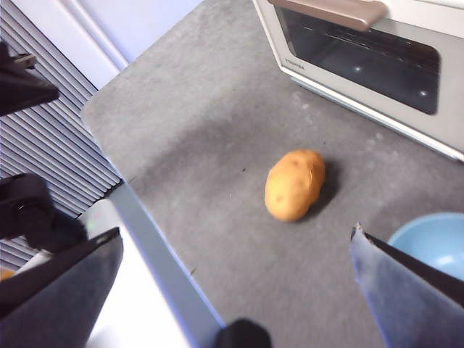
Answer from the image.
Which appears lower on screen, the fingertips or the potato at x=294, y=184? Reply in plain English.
The fingertips are lower in the 2D image.

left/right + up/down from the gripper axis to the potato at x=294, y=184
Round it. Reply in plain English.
In the gripper's frame, pointing the fingers straight at the potato at x=294, y=184 calls for a shift of 7 cm right and 8 cm down.

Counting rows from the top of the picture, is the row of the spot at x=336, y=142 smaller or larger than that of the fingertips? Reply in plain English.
The row number is smaller for the spot at x=336, y=142.

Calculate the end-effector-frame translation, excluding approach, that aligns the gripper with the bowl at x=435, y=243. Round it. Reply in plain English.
19 cm right and 11 cm down in the end effector's frame.

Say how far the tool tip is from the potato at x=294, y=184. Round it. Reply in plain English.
That's about 25 cm.

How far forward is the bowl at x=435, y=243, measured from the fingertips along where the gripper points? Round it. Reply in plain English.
Approximately 15 cm.

